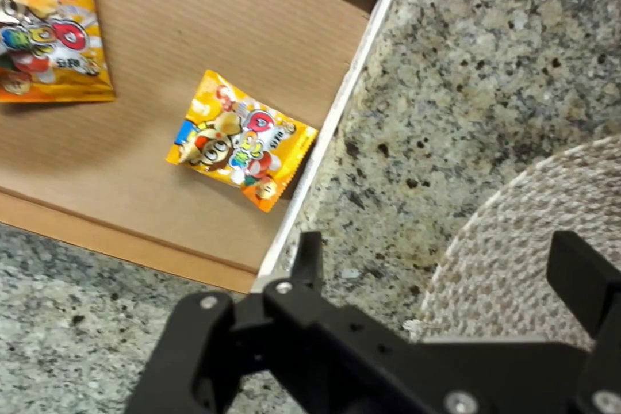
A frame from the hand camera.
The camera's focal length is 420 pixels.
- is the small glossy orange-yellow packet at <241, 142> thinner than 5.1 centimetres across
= Nope
